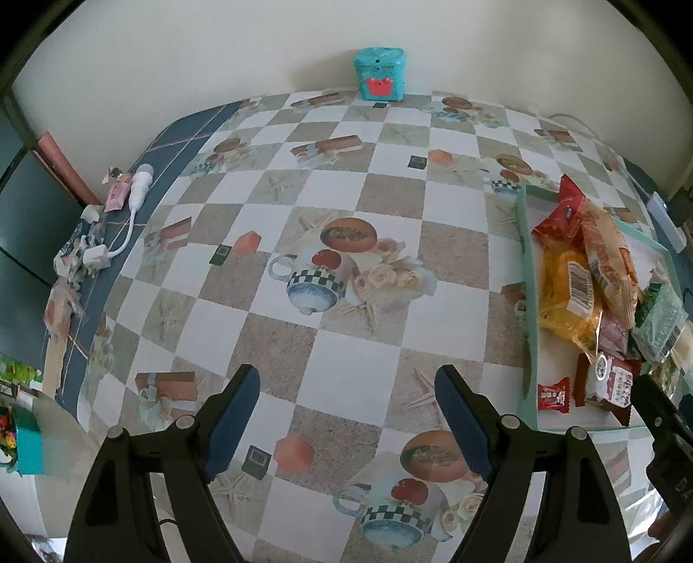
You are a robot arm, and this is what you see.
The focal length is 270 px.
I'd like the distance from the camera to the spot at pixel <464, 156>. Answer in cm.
27.2 cm.
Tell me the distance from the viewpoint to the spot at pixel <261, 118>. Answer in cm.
38.2 cm.
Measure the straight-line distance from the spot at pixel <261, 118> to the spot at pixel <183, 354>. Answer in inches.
16.2 in.
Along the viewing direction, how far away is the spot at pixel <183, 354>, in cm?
21.5 cm.
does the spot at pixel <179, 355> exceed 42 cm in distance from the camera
No.
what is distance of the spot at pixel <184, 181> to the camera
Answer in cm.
33.5 cm.
